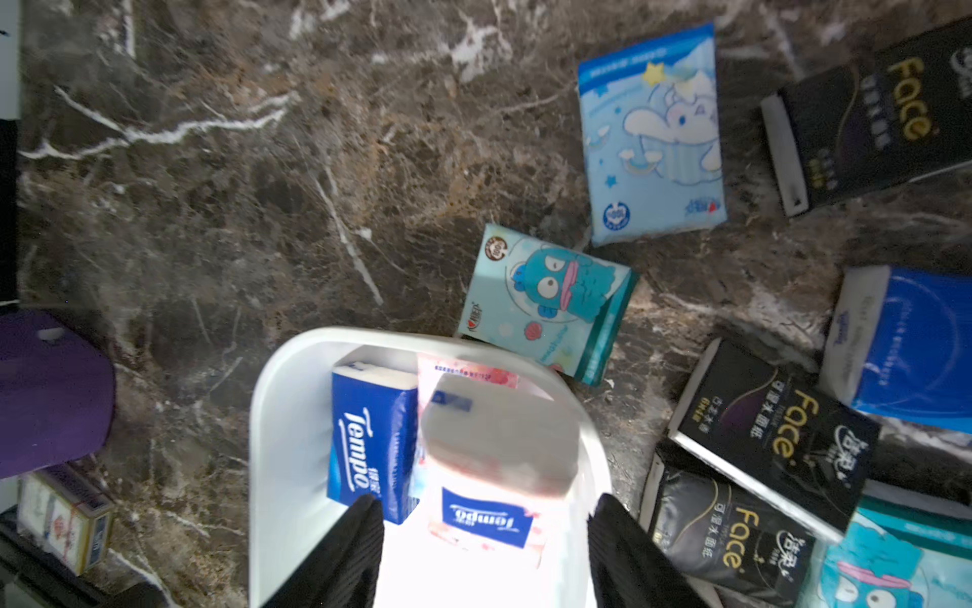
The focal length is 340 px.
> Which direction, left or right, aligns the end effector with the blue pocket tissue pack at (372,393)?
left
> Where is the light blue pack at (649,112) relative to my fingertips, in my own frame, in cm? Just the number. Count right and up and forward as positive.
6.8, 9.3, 9.6
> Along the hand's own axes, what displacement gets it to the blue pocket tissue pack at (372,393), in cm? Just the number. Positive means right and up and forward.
-5.6, -2.4, 7.4
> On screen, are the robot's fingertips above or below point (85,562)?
above
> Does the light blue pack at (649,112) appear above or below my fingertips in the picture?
above
